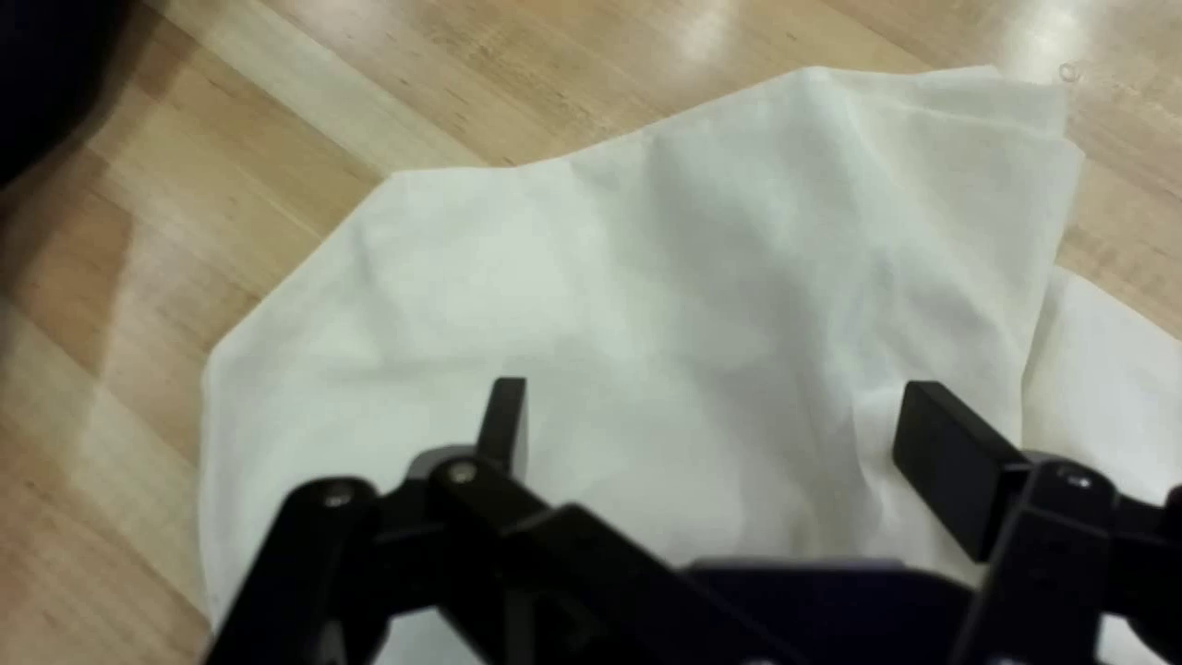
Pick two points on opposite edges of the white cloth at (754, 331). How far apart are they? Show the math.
Physical span ≈ 28.1 cm
Edge pixels: (210, 360), (1131, 312)
Span in pixels = sqrt((1131 - 210)^2 + (360 - 312)^2) = 922 px
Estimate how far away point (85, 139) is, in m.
0.233
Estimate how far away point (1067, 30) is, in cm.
25.3
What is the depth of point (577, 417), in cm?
20.0
